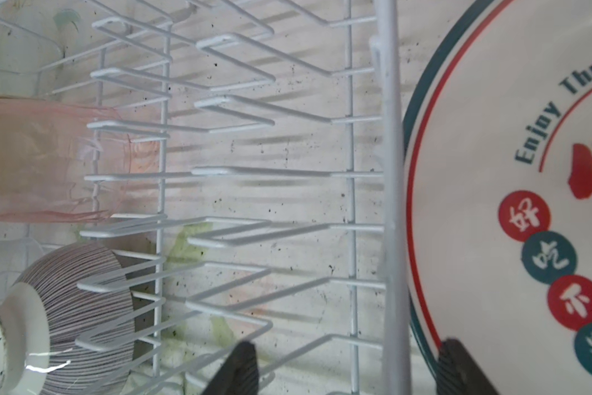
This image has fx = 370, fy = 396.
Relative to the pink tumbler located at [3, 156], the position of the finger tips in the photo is lower.
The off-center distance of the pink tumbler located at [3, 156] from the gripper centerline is 8 inches to the left.
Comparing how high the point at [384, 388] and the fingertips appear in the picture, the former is lower.
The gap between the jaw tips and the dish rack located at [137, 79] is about 12 inches.
